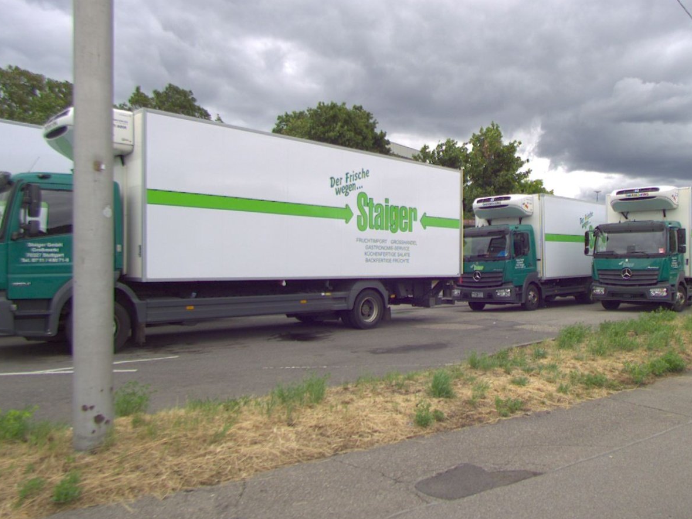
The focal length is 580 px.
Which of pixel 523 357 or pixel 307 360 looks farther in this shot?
pixel 307 360

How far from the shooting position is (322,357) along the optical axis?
846cm

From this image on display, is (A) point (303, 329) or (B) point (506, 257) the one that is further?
(B) point (506, 257)

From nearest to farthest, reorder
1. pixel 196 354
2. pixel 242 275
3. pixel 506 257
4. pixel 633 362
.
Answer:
pixel 633 362
pixel 196 354
pixel 242 275
pixel 506 257

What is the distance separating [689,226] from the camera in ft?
52.6

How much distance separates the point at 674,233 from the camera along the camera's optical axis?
15992 mm

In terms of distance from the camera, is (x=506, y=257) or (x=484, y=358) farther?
(x=506, y=257)

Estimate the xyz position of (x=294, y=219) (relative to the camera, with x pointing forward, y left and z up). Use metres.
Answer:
(11.29, 0.94, 0.73)

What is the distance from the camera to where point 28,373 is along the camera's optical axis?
25.2 ft

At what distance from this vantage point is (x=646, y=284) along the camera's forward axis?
15.3m

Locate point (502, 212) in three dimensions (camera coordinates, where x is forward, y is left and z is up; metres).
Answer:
(18.02, -4.96, 1.43)

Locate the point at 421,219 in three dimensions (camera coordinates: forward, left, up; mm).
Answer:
(13520, -1796, 898)

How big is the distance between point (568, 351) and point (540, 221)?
10.7 meters

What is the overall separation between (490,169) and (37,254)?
4025 centimetres

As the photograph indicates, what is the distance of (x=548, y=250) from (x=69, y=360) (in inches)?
529

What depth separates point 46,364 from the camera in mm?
8404

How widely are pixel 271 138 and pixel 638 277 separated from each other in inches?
431

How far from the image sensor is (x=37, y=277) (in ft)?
28.6

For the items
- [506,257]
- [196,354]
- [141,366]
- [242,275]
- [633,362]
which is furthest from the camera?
[506,257]

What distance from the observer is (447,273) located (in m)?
14.1

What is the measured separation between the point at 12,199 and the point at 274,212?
4.02m

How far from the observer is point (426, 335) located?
11.0 m

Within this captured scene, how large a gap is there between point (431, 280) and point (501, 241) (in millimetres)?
4427
